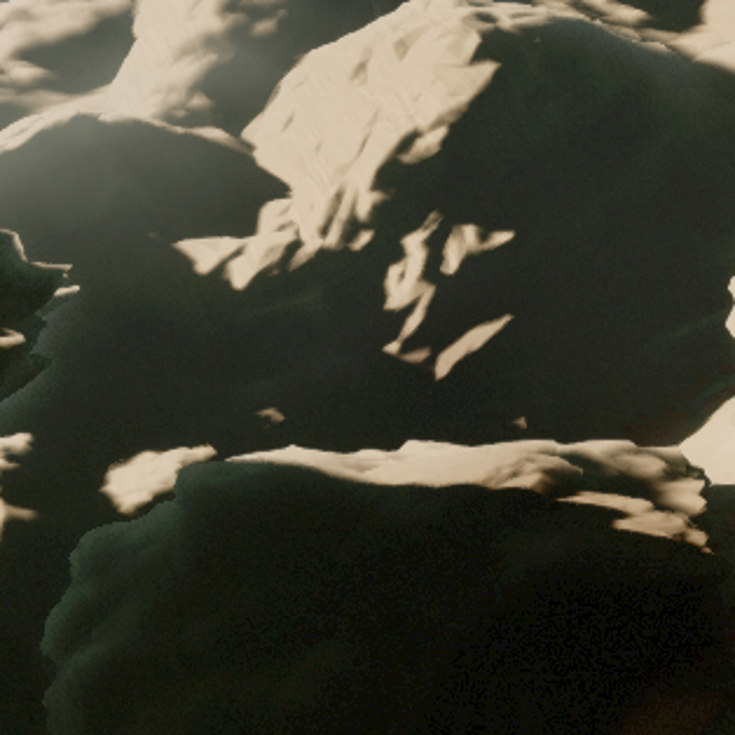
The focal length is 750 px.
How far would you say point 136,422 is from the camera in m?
49.3

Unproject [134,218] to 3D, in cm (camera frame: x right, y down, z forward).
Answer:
(-1900, -1269, 6255)

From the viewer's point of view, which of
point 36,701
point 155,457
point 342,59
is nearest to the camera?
point 36,701

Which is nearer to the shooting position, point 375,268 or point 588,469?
point 588,469

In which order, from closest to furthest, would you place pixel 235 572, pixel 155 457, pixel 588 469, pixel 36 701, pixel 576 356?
pixel 235 572 < pixel 588 469 < pixel 36 701 < pixel 155 457 < pixel 576 356

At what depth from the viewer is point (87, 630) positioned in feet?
76.4

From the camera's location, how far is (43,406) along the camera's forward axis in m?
49.5

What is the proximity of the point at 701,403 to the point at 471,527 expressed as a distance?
40351mm

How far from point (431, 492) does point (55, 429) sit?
33.9m

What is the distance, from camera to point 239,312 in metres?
56.8

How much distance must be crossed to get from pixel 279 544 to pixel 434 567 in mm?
4415

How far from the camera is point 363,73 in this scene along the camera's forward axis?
61.0 meters

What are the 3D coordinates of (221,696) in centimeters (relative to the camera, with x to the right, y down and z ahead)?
(-324, 734, 1870)

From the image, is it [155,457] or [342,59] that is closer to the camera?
[155,457]

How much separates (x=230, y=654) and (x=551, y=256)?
42409 millimetres

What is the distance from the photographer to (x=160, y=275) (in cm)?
5750

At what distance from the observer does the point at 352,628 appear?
19.0 meters

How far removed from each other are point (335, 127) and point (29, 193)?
25441 mm

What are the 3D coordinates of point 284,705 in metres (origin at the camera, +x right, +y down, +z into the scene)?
(-1.71, 7.24, 17.83)

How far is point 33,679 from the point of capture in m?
35.3

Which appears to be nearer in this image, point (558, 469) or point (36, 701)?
point (558, 469)

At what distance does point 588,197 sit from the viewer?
190 ft

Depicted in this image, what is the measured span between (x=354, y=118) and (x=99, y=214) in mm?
23547
